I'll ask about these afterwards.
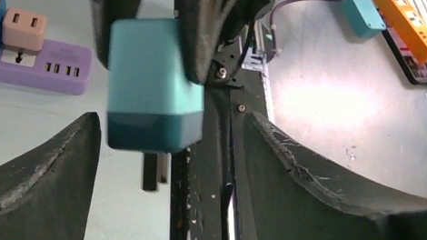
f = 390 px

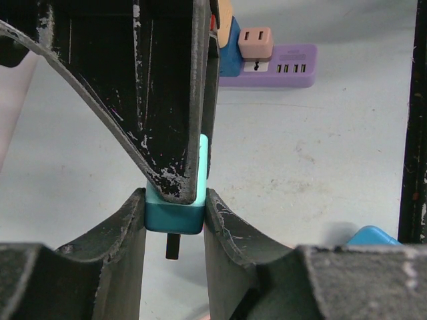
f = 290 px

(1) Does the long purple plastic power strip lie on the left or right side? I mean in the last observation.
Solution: Right
